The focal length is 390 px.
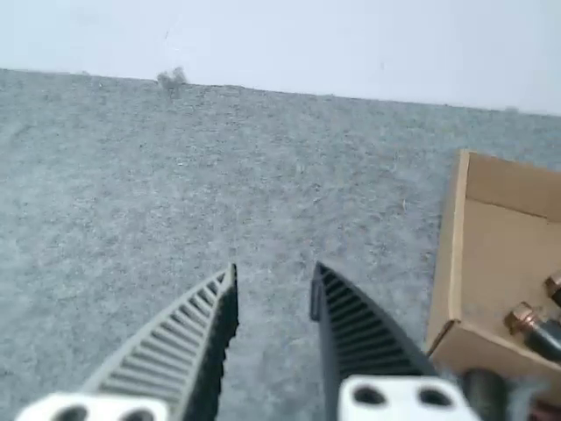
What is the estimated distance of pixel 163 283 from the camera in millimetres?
216

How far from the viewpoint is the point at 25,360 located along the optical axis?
7.37 inches

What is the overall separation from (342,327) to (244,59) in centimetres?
36.1

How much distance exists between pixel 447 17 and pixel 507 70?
0.270ft

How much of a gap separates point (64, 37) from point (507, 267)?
0.462 m

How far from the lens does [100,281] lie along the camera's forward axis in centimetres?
21.7

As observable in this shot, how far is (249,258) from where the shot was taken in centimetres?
22.8

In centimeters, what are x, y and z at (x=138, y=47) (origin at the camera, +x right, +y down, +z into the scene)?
(-14.4, -16.7, 40.2)

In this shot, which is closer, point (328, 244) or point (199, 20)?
point (328, 244)

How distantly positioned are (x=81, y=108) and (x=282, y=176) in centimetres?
18.7

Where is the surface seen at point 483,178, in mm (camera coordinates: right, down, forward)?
(143, -24, 280)

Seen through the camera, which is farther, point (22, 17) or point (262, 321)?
point (22, 17)

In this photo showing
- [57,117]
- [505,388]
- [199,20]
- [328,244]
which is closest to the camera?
[505,388]

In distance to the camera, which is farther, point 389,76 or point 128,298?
point 389,76

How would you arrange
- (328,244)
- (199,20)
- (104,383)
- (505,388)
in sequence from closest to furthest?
(104,383), (505,388), (328,244), (199,20)

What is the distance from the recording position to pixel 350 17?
0.381 meters

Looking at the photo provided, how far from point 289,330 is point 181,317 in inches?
4.30

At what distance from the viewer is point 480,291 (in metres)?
0.236

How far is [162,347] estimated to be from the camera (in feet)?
0.293

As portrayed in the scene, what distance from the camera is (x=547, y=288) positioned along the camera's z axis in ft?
0.772

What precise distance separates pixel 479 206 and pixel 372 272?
0.383 feet

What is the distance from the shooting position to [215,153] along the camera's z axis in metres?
0.291

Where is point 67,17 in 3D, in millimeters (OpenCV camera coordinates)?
(-229, -210, 426)
